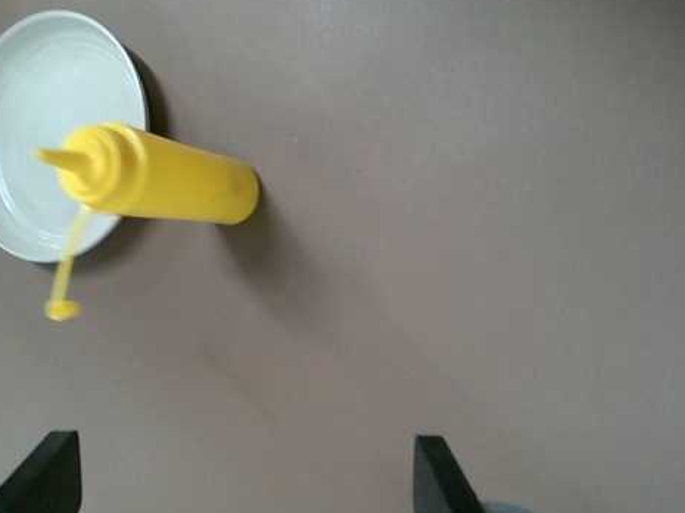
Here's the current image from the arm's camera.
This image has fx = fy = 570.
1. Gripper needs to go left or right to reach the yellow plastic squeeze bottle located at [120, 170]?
Left
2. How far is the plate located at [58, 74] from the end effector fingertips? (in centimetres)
40.0 centimetres
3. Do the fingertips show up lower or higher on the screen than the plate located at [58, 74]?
Lower
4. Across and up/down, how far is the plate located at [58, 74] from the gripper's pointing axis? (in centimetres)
Left: 17.5 centimetres, up: 15.9 centimetres
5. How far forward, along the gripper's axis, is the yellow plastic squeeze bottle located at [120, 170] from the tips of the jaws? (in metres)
0.117 metres
